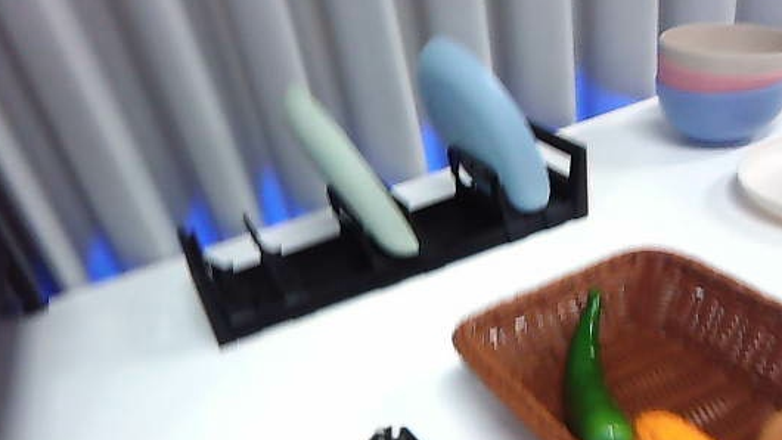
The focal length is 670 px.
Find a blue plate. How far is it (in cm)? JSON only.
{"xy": [475, 115], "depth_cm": 61.9}
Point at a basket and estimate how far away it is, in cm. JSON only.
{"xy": [698, 347], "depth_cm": 49.5}
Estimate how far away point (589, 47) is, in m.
0.945
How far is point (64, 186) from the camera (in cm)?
74.5
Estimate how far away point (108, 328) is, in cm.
68.4
